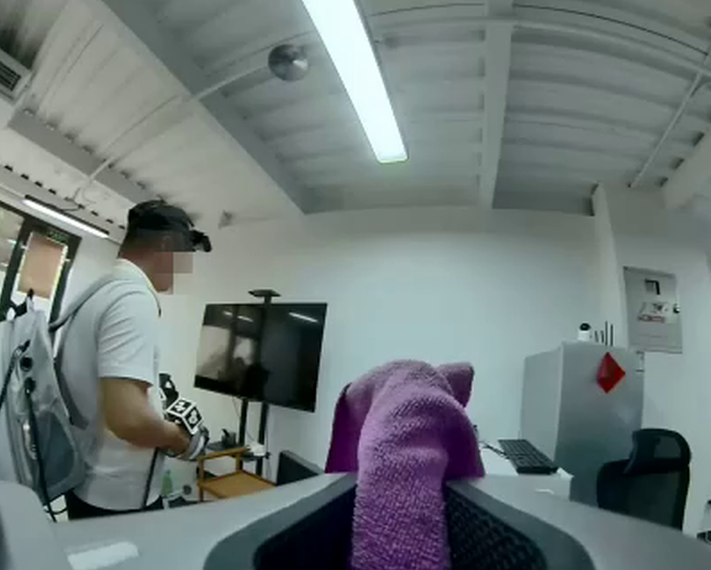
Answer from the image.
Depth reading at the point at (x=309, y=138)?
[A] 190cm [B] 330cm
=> [A]
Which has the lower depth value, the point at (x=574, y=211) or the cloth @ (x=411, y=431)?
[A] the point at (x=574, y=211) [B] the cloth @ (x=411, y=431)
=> [B]
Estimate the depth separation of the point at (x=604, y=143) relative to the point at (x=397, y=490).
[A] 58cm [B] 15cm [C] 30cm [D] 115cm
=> [D]
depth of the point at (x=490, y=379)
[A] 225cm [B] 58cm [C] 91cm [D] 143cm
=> [D]
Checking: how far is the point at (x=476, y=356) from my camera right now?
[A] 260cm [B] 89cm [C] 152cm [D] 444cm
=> [C]
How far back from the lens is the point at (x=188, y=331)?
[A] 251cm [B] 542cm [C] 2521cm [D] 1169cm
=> [A]
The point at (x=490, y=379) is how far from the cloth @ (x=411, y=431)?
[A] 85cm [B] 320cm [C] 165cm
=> [C]
